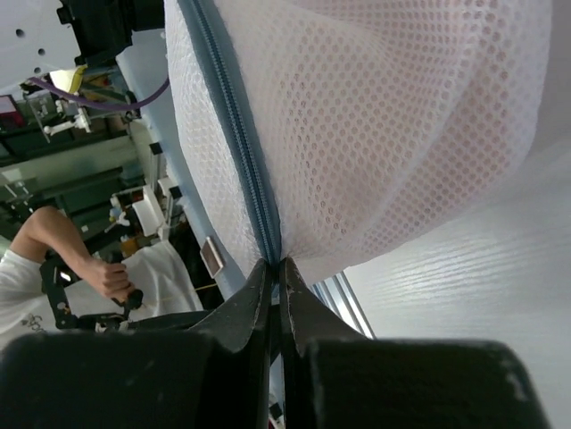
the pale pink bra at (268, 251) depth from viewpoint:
Pale pink bra not visible
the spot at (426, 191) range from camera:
15.1 centimeters
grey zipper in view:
Yes
